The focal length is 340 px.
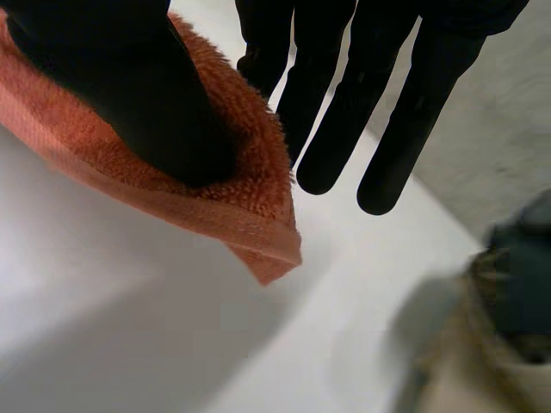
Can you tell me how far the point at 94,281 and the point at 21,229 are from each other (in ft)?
0.137

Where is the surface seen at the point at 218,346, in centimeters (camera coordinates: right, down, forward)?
(-2.8, 7.4, 17.5)

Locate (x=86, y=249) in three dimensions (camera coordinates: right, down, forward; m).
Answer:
(-0.094, 0.023, 0.170)

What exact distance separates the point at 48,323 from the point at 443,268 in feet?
1.333

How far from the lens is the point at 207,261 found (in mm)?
208

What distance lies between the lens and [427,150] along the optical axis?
0.584 metres

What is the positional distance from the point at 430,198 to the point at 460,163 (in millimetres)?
73

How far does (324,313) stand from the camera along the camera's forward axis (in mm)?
236

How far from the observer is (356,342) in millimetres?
235

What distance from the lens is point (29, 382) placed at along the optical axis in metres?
0.125

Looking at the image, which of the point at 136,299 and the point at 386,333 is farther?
the point at 386,333

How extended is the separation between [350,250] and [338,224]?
3.0 centimetres

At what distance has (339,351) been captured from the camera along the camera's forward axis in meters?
0.221

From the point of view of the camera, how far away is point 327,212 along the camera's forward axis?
0.331 metres

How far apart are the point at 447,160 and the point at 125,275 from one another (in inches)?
21.90

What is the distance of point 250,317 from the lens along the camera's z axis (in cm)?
19.9

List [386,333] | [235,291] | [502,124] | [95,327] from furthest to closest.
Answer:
1. [502,124]
2. [386,333]
3. [235,291]
4. [95,327]

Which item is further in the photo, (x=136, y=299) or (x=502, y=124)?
(x=502, y=124)

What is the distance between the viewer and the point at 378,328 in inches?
10.17

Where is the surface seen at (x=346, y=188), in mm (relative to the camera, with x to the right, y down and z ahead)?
(86, -17, 396)

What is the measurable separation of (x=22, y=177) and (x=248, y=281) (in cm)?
13.7

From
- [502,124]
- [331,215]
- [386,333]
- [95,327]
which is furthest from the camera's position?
[502,124]

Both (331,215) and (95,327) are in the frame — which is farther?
(331,215)
